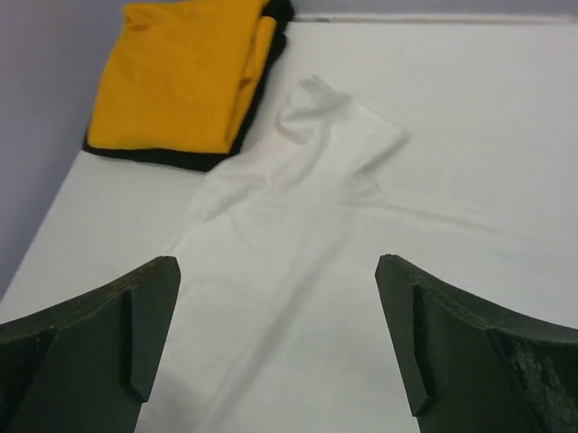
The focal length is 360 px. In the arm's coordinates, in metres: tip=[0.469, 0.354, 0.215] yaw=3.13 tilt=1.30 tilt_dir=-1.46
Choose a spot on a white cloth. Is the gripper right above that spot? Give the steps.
White cloth: pixel (280, 347)
Spot straight below the gripper: (369, 320)
Offset right in the picture ≈ -0.088 m
Offset up in the picture ≈ -0.021 m
Picture right, in the arm's axes = (cos(yaw), sin(yaw)) = (cos(3.13), sin(3.13)) = (-1.000, 0.012)
Picture up, in the arm's axes = (-sin(yaw), cos(yaw)) = (-0.012, -1.000)
Move = offset right × picture right + offset up × picture up = -0.088 × (-1.000, 0.012) + (-0.021) × (-0.012, -1.000) = (0.088, 0.020) m
New position = tip + move = (0.469, 0.354) + (0.088, 0.020) = (0.557, 0.374) m
Distance to move = √(0.088² + 0.020²) = 0.090 m
Lined up (within 0.02 m)? 0.090 ≥ 0.02, so no
